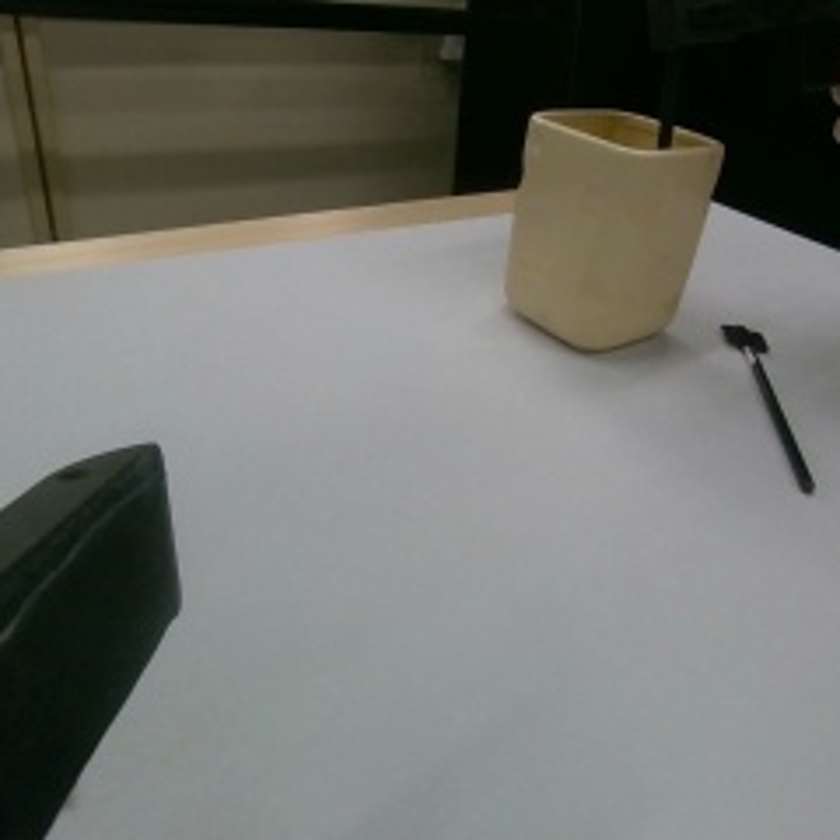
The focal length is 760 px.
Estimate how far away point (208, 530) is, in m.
0.265
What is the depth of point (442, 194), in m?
1.979
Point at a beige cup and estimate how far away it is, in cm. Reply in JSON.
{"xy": [614, 194], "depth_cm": 36.7}
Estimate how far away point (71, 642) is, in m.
0.071
